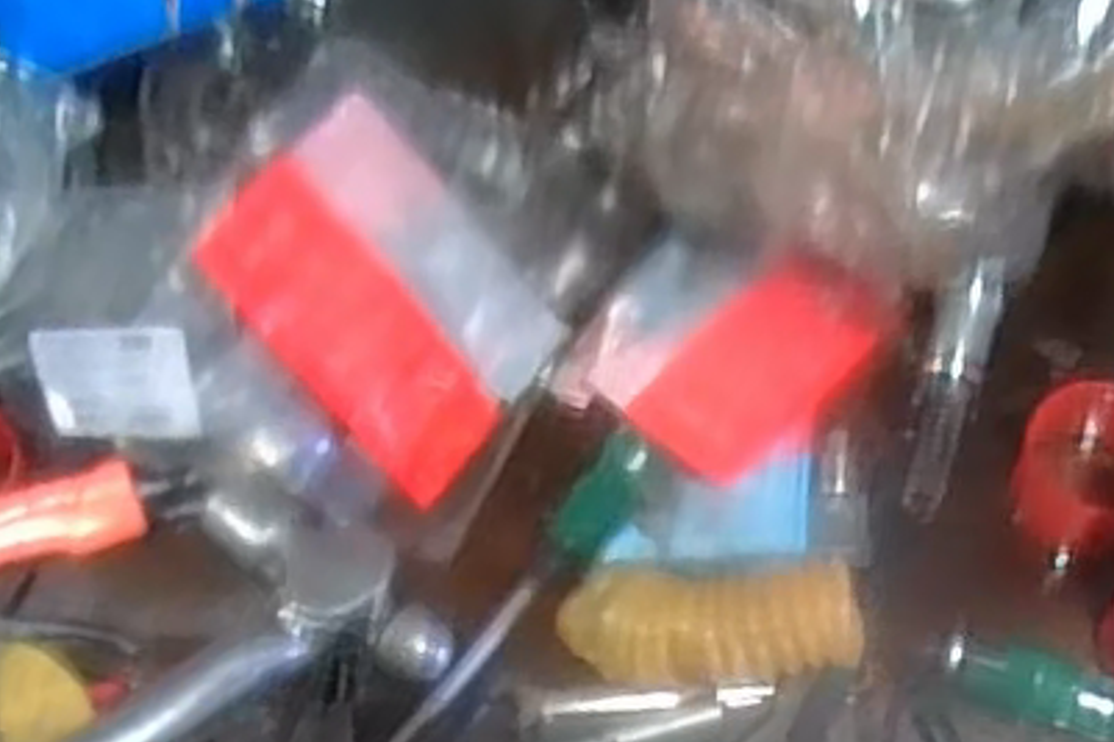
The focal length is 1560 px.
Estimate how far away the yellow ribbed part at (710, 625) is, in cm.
66.9
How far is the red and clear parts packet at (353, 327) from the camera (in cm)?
72.6
